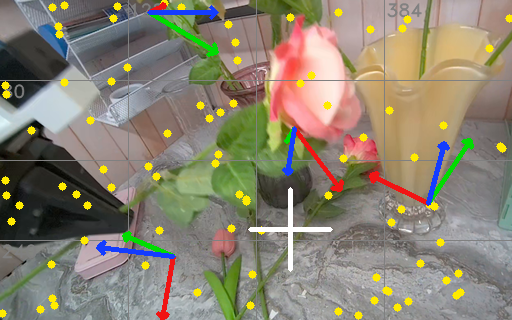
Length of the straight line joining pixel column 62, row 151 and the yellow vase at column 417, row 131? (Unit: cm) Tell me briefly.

I'd say 32.2 centimetres.

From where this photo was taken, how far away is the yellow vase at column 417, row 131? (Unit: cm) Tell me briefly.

I'd say 26.8 centimetres.

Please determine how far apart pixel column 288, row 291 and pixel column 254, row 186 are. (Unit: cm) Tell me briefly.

22.9 centimetres or so.

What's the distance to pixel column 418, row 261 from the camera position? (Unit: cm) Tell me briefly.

Roughly 32.7 centimetres from the viewpoint.

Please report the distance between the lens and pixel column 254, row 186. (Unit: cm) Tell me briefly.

The camera is 19.7 centimetres from pixel column 254, row 186.

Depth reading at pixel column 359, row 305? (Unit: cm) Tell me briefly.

Pixel column 359, row 305 sits about 31.3 centimetres away.

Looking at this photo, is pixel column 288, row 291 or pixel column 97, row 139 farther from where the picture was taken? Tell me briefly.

It would be pixel column 97, row 139.

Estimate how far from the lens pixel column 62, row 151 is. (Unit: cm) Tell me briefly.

Looks like 23.6 centimetres.

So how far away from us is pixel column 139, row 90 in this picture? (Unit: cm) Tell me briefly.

Pixel column 139, row 90 sits about 73.7 centimetres away.

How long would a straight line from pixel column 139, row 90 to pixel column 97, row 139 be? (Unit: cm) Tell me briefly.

I get 18.9 centimetres.

